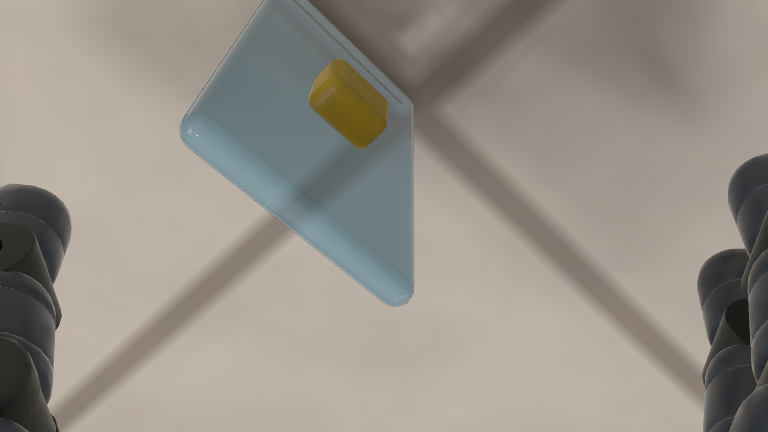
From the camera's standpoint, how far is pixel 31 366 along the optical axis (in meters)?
0.08

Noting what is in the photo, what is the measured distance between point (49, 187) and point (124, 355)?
0.06 m

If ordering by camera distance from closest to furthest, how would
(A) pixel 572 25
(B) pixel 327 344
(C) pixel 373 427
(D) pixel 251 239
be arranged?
(A) pixel 572 25 → (D) pixel 251 239 → (B) pixel 327 344 → (C) pixel 373 427

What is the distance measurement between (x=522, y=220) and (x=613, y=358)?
0.202 ft

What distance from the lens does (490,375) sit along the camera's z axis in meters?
0.22

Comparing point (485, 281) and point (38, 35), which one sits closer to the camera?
point (38, 35)

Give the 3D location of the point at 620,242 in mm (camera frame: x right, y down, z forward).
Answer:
(66, 7, 186)

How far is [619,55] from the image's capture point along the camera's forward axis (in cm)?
15.7

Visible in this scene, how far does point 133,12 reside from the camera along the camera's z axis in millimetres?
156

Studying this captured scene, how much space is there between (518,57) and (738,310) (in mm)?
79

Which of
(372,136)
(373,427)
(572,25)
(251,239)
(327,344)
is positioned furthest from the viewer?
(373,427)

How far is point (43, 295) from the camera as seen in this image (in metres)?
0.10

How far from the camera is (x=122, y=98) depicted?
6.61 inches

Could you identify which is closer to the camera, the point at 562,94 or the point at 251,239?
the point at 562,94

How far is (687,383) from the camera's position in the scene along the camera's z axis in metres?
0.21

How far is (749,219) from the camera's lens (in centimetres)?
10.0

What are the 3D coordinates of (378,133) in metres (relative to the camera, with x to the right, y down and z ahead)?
(-0.001, -0.015, 0.119)

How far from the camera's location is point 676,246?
0.19 m

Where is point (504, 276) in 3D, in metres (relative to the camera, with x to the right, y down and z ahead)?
(0.035, 0.018, 0.194)

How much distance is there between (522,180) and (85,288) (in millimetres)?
133

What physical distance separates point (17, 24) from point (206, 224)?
2.65 inches

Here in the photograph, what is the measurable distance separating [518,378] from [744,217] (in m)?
0.13

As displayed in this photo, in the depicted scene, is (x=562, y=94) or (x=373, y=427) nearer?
(x=562, y=94)
